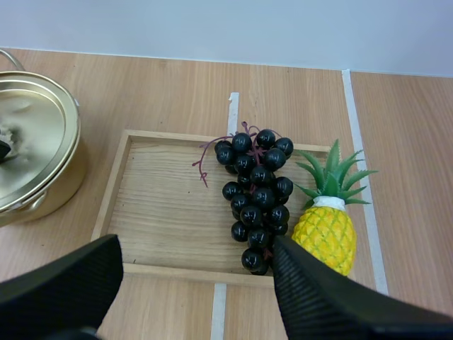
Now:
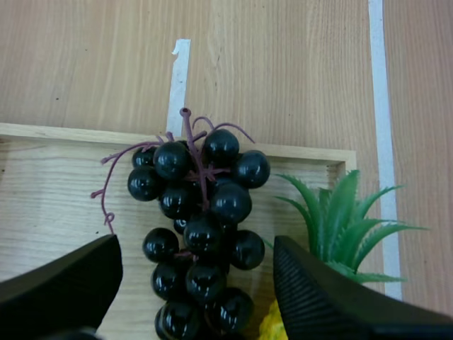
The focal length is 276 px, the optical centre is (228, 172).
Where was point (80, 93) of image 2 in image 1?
[175, 119]
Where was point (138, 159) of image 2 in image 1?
[220, 144]
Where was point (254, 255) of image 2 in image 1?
[287, 187]
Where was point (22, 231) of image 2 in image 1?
[143, 191]
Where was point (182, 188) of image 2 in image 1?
[247, 156]
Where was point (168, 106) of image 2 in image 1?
[227, 127]
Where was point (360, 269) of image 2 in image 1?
[350, 219]
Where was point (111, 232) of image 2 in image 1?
[197, 192]
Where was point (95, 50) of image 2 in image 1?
[184, 97]
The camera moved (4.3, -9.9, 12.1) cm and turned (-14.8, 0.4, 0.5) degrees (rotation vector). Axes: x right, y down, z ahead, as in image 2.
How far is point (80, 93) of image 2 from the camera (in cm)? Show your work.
Match in image 1: (175, 119)
Lens distortion: small
Corrected for the turn = (175, 119) rotated by (14.8, -0.4, -0.5) degrees = (167, 40)
Parallax in x = 167 - 80 = 87 px
Pixels from centre = 167 - 228 = -61 px
Depth = (focal length × move right - pixels from centre × move ahead) / parallax = (276 × 4.3 - (-61) × 12.1) / 87 = (1186.8 - (-738.1)) / 87 = 1924.9 / 87 = 22.1 cm
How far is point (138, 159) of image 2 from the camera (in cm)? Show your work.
Match in image 1: (220, 144)
Lens distortion: small
Corrected for the turn = (220, 144) rotated by (14.8, -0.4, -0.5) degrees = (217, 68)
Parallax in y = 68 - 159 = -91 px
Pixels from centre = 68 - 172 = -104 px
Depth = (focal length × move down - pixels from centre × move ahead) / parallax = (276 × (-9.9) - (-104) × 12.1) / (-91) = (-2732.4 - (-1258.4)) / (-91) = -1474 / (-91) = 16.2 cm
